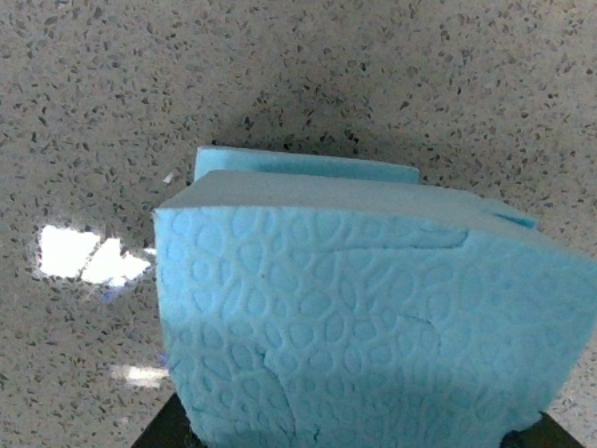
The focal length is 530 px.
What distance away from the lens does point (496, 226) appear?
74 millimetres

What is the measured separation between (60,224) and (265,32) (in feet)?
0.326

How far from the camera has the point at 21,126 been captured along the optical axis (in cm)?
18.2

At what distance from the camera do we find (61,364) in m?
0.195

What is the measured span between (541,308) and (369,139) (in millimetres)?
136

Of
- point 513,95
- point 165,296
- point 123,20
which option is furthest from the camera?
point 513,95

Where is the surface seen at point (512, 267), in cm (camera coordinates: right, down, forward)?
(2.7, 0.6, 6.9)

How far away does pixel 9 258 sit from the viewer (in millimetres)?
187

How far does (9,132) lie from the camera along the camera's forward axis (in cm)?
18.1

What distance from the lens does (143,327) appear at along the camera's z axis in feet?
0.648

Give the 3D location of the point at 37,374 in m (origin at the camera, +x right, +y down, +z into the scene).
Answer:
(-0.098, 0.056, 0.194)

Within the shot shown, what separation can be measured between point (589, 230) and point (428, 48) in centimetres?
9.8

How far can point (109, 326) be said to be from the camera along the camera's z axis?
0.196m

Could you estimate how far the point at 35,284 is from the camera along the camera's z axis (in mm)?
190

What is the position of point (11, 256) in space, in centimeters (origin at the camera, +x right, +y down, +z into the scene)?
(-10.3, 1.2, 18.7)

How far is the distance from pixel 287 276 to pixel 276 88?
13.8 cm

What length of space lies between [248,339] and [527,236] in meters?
0.040

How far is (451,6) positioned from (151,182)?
0.126m

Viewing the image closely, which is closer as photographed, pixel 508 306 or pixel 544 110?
pixel 508 306

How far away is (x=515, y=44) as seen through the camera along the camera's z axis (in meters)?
0.204

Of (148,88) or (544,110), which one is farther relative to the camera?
(544,110)

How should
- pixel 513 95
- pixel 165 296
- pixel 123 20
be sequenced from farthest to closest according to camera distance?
pixel 513 95
pixel 123 20
pixel 165 296

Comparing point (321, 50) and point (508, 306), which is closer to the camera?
point (508, 306)
